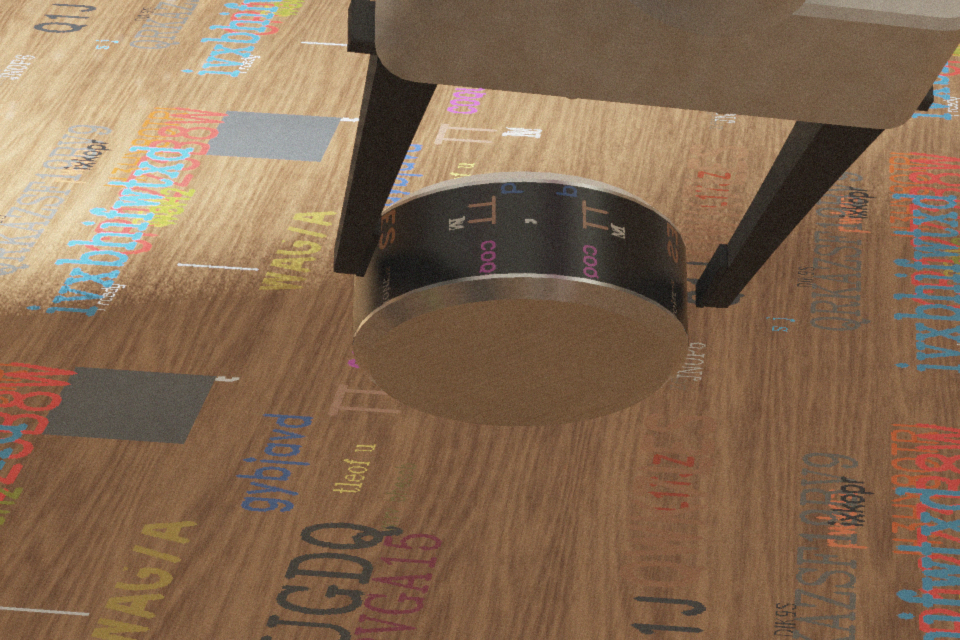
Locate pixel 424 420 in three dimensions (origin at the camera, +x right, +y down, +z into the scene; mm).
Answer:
(-19, 35, 1270)

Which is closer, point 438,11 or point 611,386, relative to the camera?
point 438,11

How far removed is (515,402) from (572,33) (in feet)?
0.614

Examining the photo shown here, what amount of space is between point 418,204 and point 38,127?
0.698 meters

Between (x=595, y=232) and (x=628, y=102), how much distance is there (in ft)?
0.317

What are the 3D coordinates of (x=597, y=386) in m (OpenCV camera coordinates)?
(0.030, 0.017, 0.935)

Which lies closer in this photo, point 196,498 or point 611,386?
point 611,386

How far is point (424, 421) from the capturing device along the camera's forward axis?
126.9cm

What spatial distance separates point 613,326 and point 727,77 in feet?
0.406

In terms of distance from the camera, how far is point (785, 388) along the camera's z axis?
4.301 feet

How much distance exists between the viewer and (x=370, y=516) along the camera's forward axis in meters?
1.189

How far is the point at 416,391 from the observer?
3.077 feet

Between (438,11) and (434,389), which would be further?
(434,389)

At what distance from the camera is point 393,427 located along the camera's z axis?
126.3 cm

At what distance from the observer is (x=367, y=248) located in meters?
0.896

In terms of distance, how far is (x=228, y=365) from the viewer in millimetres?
1315

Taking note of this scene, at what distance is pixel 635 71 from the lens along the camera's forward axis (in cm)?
79.1
